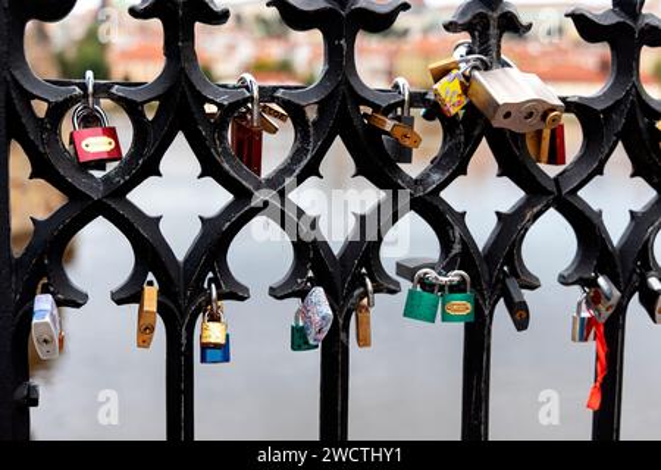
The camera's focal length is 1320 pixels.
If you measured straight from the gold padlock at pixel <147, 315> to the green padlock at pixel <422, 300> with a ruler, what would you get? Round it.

Approximately 24 cm

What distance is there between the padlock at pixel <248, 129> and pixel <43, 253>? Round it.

Approximately 20 cm

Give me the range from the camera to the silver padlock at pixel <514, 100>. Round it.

Approximately 109 cm

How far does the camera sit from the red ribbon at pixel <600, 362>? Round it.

Approximately 120 cm

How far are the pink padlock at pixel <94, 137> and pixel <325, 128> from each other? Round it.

Approximately 19 cm

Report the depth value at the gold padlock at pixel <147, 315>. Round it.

Approximately 110 cm

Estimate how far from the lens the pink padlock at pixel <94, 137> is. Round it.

Approximately 110 cm

